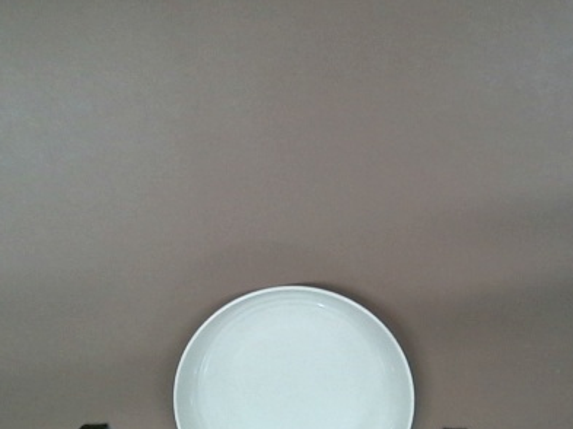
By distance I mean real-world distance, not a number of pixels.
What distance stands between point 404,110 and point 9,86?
0.317 m

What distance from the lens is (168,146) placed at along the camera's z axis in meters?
0.463

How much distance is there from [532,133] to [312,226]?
7.50 inches

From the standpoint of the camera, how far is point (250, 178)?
1.512ft

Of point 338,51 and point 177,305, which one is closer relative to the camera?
point 338,51

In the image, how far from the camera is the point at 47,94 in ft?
1.528

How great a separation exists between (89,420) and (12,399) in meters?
0.070

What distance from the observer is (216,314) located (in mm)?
450

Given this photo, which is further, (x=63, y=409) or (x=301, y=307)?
(x=63, y=409)

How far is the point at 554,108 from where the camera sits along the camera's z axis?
0.435 metres

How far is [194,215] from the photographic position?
468 millimetres

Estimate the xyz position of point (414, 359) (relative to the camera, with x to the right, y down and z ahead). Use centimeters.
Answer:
(10.9, 12.3, 46.7)

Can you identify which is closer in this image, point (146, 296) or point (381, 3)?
point (381, 3)

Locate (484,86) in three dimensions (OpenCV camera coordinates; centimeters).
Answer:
(15.6, -10.0, 43.8)

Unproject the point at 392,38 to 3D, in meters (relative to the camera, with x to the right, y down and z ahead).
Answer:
(0.083, -0.137, 0.440)

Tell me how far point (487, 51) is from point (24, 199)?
393 mm

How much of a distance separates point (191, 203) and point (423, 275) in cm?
19.9

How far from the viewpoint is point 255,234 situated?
1.528ft

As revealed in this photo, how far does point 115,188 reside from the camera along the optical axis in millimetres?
470

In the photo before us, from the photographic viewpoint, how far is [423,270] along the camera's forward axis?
45.8 centimetres

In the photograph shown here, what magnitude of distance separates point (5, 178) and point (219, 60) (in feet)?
0.664
